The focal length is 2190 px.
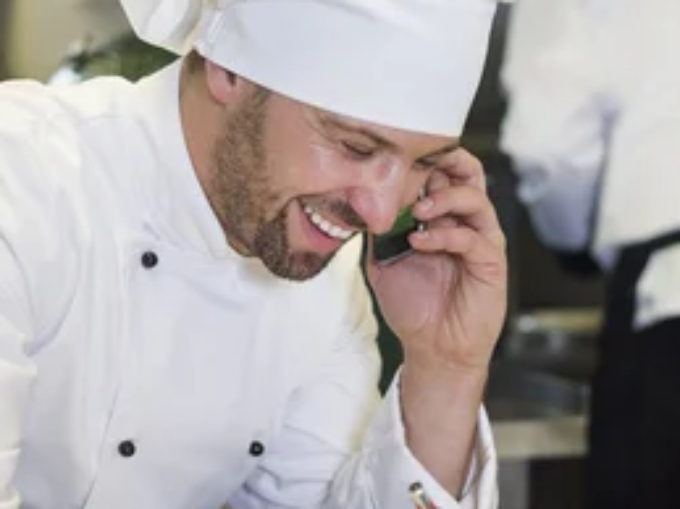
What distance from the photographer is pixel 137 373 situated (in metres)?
1.81

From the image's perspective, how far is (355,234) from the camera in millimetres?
1893

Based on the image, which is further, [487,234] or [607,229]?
[607,229]

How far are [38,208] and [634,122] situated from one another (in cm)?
199

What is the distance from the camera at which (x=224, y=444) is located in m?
1.87

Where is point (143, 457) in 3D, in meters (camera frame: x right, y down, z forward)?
(-0.17, 0.17, 1.83)

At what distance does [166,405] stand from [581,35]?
1924 millimetres

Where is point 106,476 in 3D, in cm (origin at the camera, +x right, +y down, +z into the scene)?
(-19, 18, 182)

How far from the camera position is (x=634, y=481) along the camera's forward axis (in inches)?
137

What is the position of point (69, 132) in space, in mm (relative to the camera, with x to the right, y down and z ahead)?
(-222, -100, 1793)

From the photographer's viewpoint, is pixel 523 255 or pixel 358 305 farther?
pixel 523 255

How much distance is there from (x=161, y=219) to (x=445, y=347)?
0.26m

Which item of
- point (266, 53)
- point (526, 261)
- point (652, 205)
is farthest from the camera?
point (526, 261)

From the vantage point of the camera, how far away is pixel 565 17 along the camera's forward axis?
11.9 ft

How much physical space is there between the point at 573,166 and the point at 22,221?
202 centimetres

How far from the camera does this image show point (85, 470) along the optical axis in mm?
1807

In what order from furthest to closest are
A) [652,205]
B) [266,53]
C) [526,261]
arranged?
[526,261] → [652,205] → [266,53]

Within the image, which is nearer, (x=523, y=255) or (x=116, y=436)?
(x=116, y=436)

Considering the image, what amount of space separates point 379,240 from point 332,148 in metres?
0.83

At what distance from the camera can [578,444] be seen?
3365mm

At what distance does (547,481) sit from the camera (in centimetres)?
365

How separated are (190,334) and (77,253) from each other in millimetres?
136

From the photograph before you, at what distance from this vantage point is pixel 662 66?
356cm
